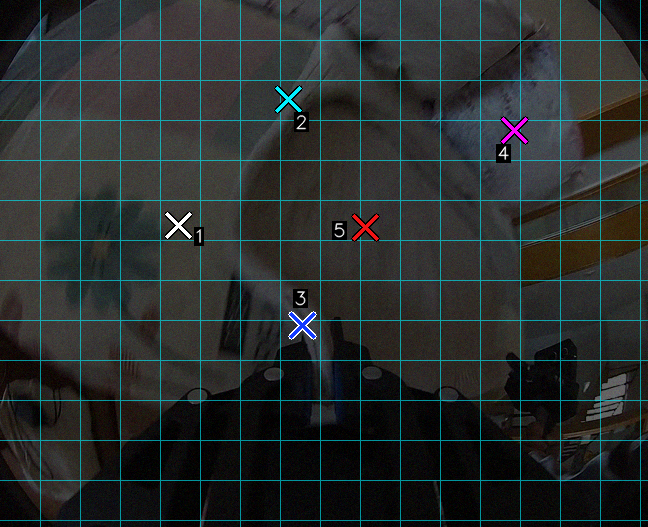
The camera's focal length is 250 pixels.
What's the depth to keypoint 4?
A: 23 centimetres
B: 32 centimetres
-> B: 32 centimetres
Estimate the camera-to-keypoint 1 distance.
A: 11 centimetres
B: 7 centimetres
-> A: 11 centimetres
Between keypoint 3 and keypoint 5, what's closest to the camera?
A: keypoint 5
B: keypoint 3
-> B: keypoint 3
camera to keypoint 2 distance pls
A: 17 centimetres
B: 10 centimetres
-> A: 17 centimetres
